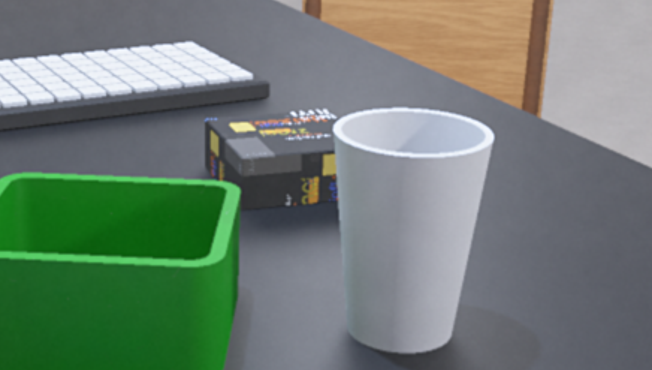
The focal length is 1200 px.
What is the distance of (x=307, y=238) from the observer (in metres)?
0.638

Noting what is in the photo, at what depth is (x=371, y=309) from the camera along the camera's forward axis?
20.36 inches

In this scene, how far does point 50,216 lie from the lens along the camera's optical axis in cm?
56.5

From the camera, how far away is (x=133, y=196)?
0.561m

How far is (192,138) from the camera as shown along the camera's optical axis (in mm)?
792

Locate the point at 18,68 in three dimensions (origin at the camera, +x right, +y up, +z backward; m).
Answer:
(-0.231, 0.088, -0.891)

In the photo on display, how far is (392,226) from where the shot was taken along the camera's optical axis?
0.496 metres

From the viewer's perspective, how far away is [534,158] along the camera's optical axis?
0.780 meters

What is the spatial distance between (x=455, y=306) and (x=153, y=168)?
0.269 metres

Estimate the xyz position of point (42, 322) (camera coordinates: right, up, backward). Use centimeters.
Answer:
(-11.5, -5.6, -47.9)

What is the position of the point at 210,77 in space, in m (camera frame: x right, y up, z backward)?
(-0.084, 0.079, -0.874)

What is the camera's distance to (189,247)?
0.569 metres

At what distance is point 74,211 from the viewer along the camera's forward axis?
56.4 centimetres

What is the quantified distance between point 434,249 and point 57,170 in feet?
1.009
